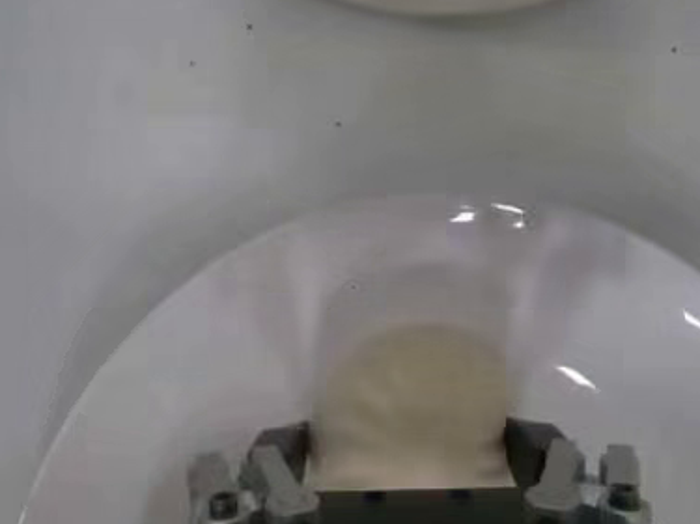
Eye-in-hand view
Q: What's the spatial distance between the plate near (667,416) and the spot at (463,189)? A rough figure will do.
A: 12 centimetres
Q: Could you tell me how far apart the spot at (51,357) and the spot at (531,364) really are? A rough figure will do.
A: 19 centimetres
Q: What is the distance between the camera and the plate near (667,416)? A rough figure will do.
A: 23 centimetres
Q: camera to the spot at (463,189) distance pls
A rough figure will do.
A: 26 centimetres
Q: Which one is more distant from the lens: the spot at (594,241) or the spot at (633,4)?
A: The spot at (633,4)
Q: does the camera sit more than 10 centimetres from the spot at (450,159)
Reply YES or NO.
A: YES
